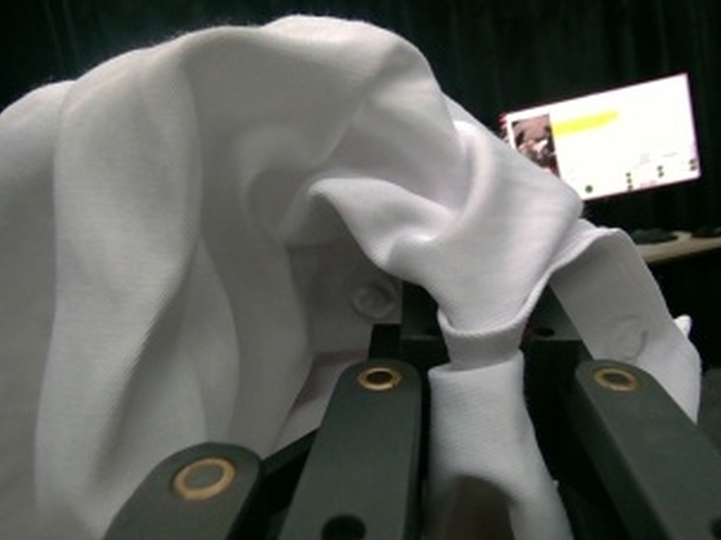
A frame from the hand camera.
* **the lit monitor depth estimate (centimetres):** 167
